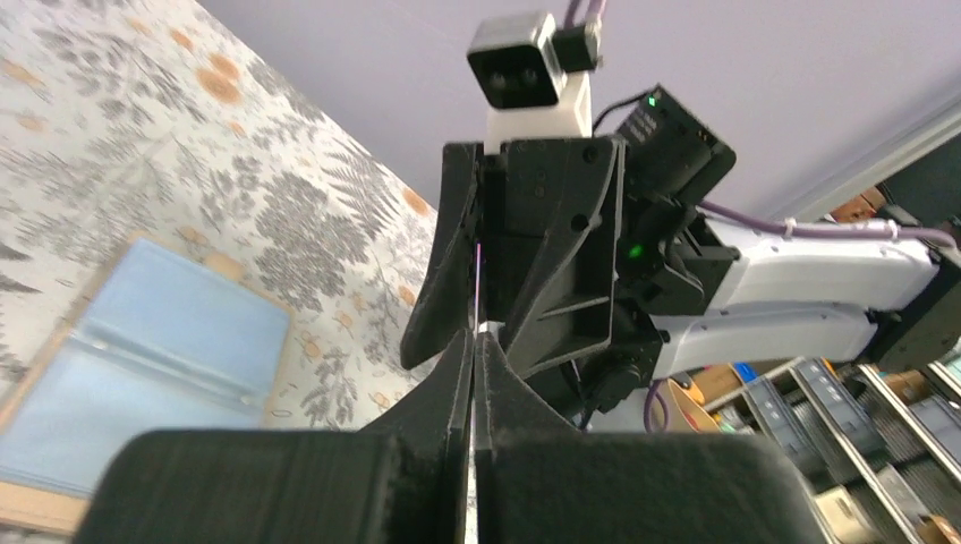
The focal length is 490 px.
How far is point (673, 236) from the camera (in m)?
0.326
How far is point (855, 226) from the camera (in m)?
0.390
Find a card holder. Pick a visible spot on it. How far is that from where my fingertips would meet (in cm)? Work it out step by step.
Where the fingertips would meet: pixel (475, 338), depth ~ 14.9 cm
Card holder: pixel (164, 362), depth ~ 24.2 cm
Ahead = object depth - fingertip depth = 24.2 - 14.9 = 9.3 cm
Right of the fingertips ~ -15.7 cm
Down from the fingertips ~ 2.4 cm
Distance = sqrt(ahead**2 + right**2 + down**2) = sqrt(9.3**2 + (-15.7)**2 + 2.4**2) = 18.4 cm
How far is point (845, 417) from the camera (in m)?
3.296
